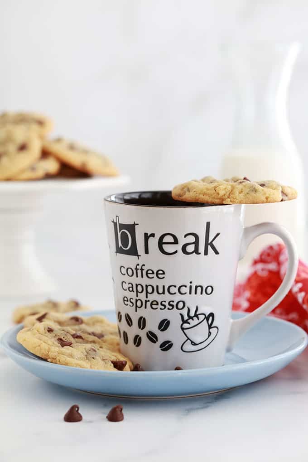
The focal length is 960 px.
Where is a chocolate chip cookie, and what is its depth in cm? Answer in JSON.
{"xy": [233, 191], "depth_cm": 55.4}
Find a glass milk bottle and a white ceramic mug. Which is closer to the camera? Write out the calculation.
Glass milk bottle: pixel (266, 136), depth ≈ 92.0 cm
White ceramic mug: pixel (181, 277), depth ≈ 57.5 cm
Comparison: 57.5 < 92.0
Answer: white ceramic mug
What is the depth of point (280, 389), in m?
0.596
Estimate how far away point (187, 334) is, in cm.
58.4
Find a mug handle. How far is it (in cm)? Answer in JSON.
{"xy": [281, 290], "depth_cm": 59.5}
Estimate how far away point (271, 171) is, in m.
0.918
